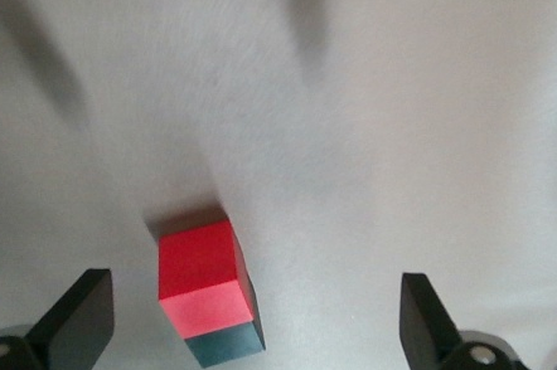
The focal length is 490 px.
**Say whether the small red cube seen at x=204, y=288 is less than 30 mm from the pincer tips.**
no

